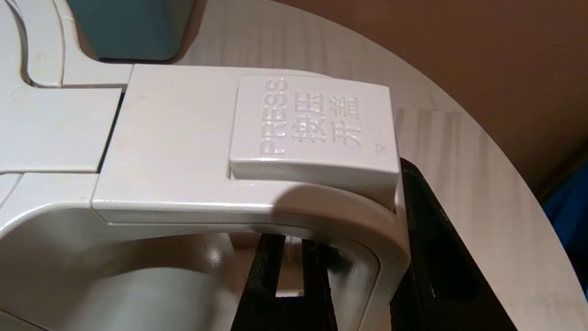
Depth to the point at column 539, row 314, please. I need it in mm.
about 224 mm
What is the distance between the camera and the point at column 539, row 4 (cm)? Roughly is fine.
about 36 cm
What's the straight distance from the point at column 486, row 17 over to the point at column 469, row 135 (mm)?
about 164 mm
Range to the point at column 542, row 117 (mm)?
about 492 mm
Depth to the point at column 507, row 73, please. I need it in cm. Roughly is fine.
about 44 cm
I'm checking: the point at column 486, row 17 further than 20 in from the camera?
nope
